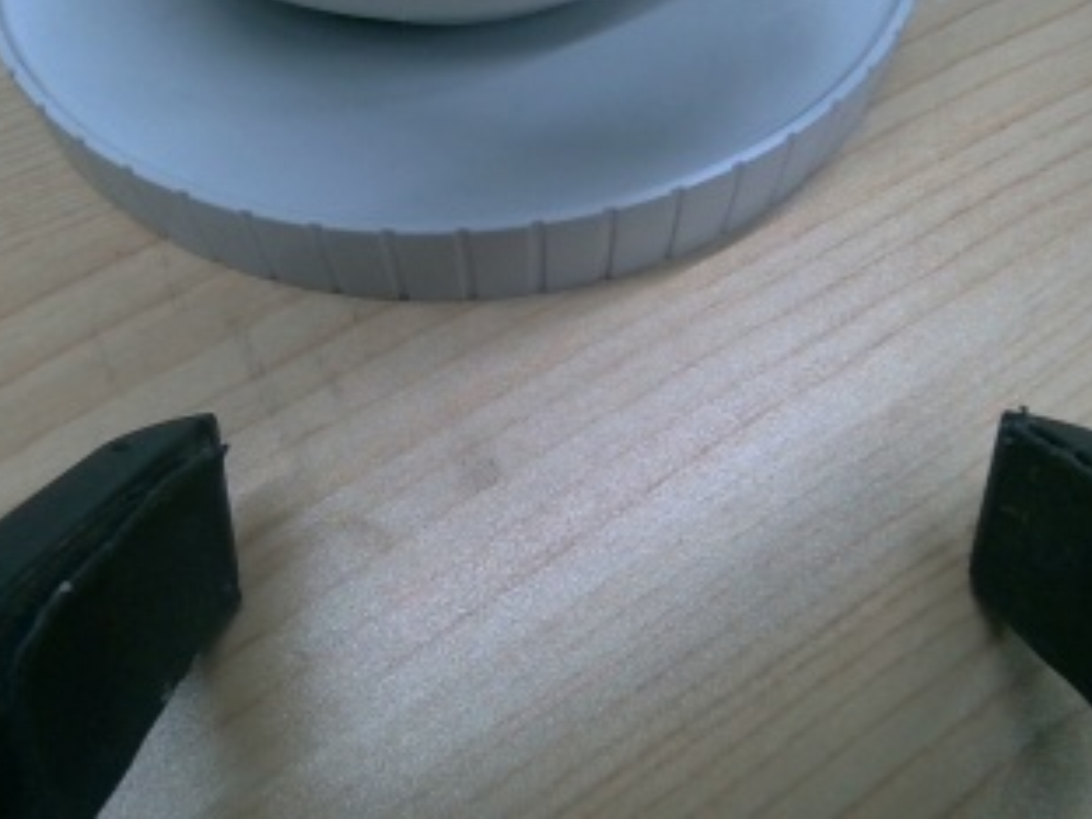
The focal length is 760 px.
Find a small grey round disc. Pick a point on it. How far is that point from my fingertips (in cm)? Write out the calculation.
Where the fingertips would meet: at (586, 449), depth ≈ 11.4 cm
Small grey round disc: at (523, 155), depth ≈ 11.5 cm
Ahead = object depth − fingertip depth = 11.5 − 11.4 = 0.1 cm
Right of the fingertips ≈ -0.9 cm
Down from the fingertips ≈ -4.4 cm
Distance = √(ahead² + right² + down²) = √(0.1² + (-0.9)² + (-4.4)²) = 4.5 cm
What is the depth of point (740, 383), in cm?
11.8
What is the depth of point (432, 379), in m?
0.12
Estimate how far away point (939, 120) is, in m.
0.14
